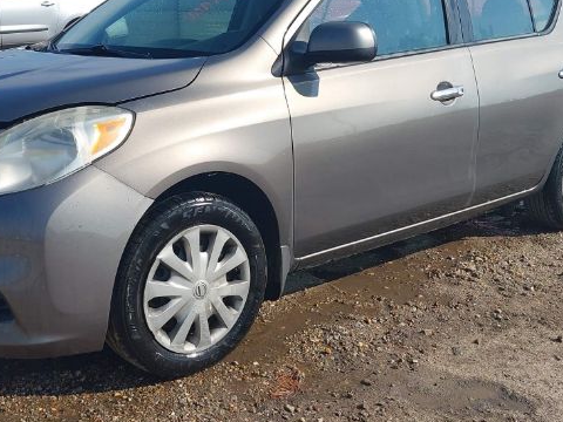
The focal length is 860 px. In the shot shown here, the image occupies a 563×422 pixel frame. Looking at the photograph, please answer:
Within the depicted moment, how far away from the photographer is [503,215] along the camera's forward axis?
19.1ft

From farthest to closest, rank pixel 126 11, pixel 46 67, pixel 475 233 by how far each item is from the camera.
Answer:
pixel 475 233, pixel 126 11, pixel 46 67

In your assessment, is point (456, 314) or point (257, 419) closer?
point (257, 419)

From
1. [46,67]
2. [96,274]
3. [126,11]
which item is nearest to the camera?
[96,274]

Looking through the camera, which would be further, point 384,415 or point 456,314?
point 456,314

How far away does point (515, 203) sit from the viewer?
200 inches

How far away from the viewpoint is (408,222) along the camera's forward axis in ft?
13.9

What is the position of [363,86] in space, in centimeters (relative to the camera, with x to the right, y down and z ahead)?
(36, -56, 384)

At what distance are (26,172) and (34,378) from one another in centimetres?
93

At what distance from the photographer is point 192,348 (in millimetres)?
3366

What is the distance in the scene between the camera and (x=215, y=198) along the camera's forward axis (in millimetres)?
3310

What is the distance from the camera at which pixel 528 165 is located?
4888 millimetres

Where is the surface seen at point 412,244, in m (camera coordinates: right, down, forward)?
(0.77, 0.20, 5.18)

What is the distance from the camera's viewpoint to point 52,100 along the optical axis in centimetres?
307

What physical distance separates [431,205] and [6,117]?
217 cm

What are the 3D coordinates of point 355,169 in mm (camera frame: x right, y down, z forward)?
(326, -184, 3820)

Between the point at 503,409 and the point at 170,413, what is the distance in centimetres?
123

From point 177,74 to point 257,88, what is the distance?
0.34 m

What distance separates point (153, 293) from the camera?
318 centimetres

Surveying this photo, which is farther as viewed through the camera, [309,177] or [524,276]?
[524,276]

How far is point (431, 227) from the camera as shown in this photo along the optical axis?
442 centimetres

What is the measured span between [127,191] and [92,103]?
366 millimetres

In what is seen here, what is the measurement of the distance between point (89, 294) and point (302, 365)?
1012mm
